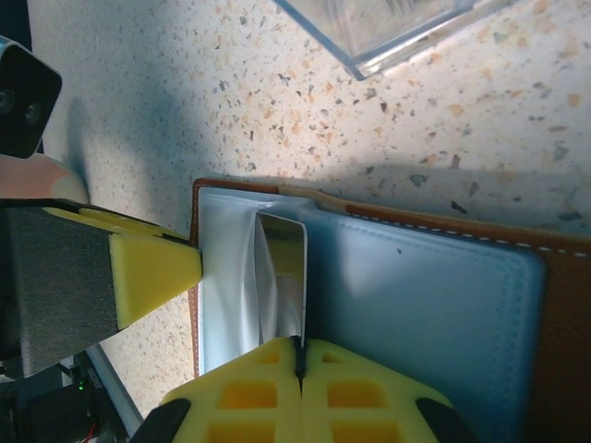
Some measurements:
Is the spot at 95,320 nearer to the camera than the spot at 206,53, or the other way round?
The spot at 95,320.
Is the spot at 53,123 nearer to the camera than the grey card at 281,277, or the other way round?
The grey card at 281,277.
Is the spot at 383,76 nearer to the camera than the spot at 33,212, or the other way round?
The spot at 383,76.
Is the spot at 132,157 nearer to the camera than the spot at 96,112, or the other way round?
The spot at 132,157.
